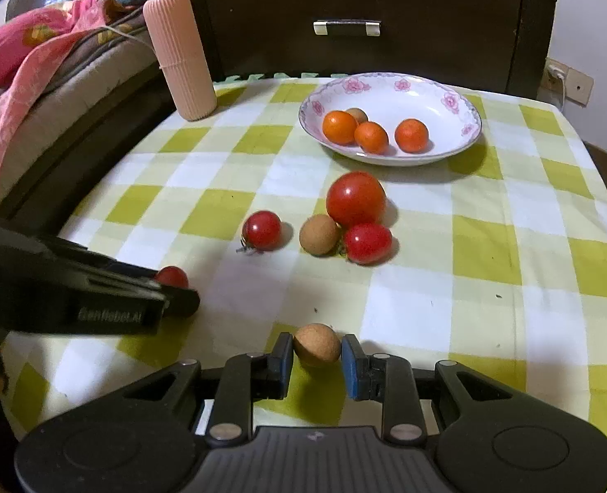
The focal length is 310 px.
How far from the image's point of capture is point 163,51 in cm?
29.5

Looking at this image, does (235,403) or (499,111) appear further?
(499,111)

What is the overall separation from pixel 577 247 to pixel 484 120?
0.191 metres

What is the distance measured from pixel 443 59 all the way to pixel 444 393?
427 mm

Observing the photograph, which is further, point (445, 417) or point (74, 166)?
point (74, 166)

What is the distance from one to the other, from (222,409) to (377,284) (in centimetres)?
15.6

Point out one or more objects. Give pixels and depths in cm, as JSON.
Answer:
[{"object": "tan round fruit", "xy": [316, 344], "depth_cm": 13.6}, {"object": "white flowered dish", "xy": [457, 108], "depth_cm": 28.4}, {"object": "red cherry tomato", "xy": [368, 242], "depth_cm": 20.1}]

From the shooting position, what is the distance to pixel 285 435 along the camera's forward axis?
0.177 feet

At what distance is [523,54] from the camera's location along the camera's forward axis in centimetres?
26.8

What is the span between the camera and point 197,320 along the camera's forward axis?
0.204 m

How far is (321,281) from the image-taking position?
8.32 inches

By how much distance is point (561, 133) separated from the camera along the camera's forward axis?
0.882 ft

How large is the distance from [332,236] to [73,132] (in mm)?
367

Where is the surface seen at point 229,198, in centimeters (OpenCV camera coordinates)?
(-6.8, -4.5, 27.7)

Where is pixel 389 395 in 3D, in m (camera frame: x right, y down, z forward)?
(0.022, 0.038, 0.071)

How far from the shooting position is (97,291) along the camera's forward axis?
9.1 cm

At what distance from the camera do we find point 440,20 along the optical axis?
0.290m

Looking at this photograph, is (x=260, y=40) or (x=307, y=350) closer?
(x=307, y=350)
